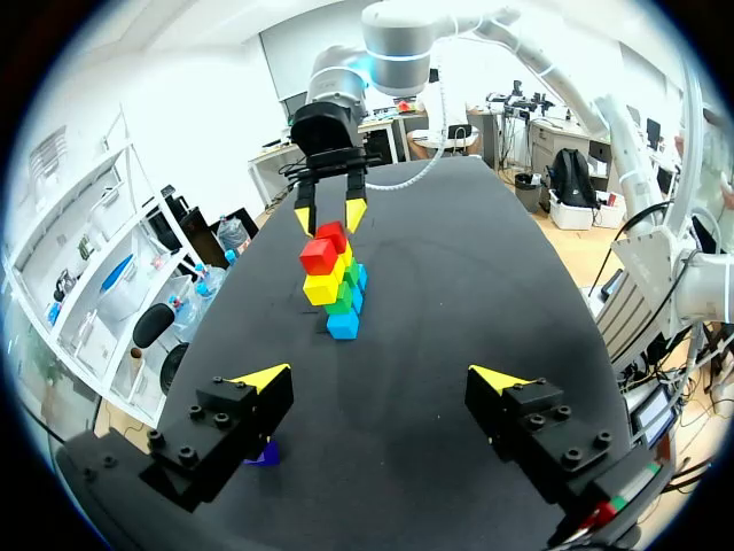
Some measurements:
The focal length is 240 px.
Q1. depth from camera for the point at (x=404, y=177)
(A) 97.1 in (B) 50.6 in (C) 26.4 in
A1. C

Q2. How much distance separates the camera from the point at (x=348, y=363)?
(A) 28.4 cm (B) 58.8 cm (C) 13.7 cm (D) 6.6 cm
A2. A

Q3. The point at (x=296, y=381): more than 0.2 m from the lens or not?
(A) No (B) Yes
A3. B

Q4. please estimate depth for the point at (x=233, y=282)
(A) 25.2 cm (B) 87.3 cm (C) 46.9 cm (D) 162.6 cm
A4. C

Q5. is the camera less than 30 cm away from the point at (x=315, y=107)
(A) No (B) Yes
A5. B

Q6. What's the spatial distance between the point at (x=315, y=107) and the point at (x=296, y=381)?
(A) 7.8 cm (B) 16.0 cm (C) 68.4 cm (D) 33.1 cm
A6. D

